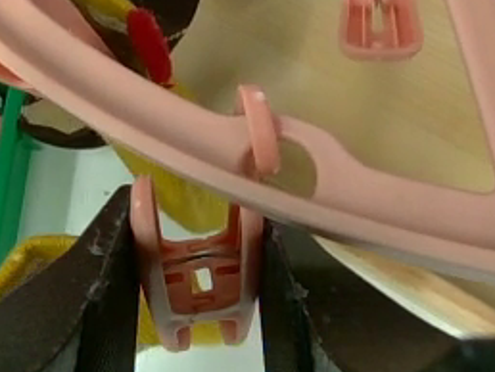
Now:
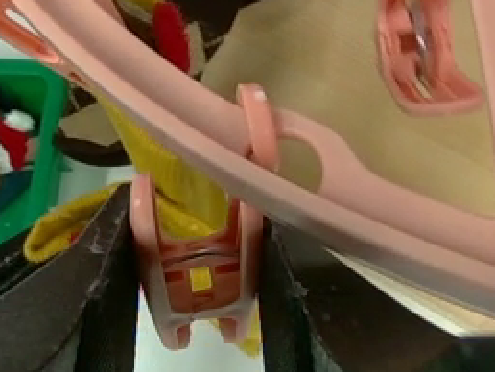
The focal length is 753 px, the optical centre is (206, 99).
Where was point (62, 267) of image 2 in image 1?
on the gripper
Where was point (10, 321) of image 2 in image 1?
on the gripper
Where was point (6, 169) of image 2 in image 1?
out of view
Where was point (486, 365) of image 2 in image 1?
on the gripper
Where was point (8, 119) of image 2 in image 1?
out of view
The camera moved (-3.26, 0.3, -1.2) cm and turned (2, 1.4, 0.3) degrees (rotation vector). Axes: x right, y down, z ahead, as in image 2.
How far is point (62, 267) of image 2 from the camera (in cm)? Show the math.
In image 1: it moves with the camera, so can't triangulate
Depth ≈ 10.2 cm
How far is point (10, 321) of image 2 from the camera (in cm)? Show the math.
In image 1: it moves with the camera, so can't triangulate
Depth ≈ 8.4 cm
